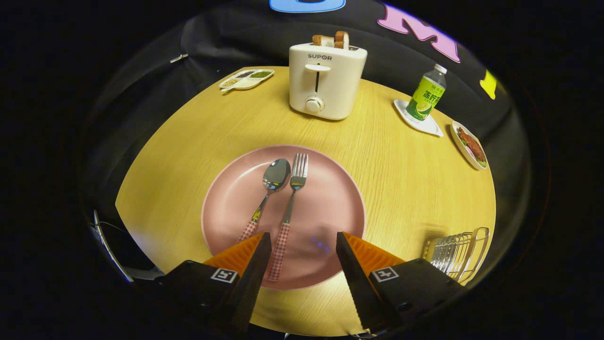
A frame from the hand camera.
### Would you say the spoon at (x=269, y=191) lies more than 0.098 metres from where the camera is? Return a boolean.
true

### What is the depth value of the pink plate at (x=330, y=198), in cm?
19.6 centimetres

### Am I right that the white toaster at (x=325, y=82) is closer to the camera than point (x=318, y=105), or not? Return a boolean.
true

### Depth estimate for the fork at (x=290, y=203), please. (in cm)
18.8 centimetres

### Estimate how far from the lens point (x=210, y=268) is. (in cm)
6.2 centimetres

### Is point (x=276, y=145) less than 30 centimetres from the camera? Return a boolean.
true

